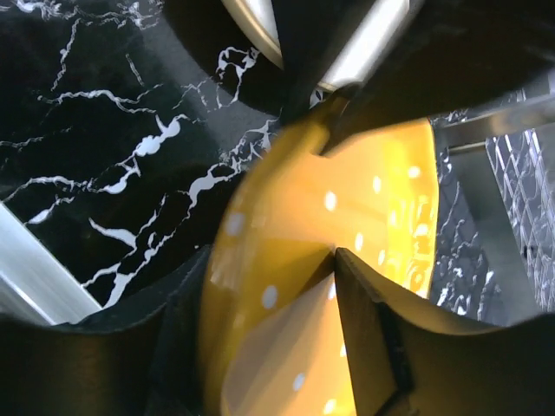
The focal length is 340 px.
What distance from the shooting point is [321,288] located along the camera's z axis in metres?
0.136

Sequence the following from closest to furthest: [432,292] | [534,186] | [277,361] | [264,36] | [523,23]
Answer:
[523,23]
[277,361]
[264,36]
[432,292]
[534,186]

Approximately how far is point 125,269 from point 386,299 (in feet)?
0.398

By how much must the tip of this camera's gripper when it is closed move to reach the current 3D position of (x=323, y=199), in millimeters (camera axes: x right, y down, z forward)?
(19, -24, -16)

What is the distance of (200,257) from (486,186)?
0.259 m

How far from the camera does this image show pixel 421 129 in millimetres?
182

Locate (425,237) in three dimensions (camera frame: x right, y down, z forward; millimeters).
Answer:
(86, 15, 202)

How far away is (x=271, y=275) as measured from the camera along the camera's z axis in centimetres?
11.0

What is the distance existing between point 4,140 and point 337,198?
134mm

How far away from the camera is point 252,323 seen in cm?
10.5

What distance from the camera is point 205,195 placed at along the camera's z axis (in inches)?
7.39

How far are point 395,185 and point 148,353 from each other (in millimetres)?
153

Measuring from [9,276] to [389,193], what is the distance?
0.174 meters

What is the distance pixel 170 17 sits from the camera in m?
0.181

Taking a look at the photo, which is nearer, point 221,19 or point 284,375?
point 284,375

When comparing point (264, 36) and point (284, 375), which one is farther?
point (264, 36)

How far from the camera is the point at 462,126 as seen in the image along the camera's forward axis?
0.872 feet

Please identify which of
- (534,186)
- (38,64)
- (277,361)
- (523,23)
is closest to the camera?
(523,23)

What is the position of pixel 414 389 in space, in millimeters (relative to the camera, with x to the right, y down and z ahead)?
(25, 33, 63)

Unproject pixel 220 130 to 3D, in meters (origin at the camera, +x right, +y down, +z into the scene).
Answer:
(-0.035, -0.047, 0.197)

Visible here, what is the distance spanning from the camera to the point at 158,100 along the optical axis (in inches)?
6.83

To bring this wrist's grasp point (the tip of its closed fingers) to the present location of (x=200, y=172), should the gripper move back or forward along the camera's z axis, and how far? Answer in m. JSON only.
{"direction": "forward", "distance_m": 0.037}

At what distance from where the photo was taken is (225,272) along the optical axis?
100 mm

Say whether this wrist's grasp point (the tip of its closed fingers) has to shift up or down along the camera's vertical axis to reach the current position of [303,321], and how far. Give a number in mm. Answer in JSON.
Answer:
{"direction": "down", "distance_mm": 22}

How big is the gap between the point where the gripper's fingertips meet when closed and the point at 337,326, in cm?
4.1

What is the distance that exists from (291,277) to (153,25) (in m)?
0.149

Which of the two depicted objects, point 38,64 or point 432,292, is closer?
point 38,64
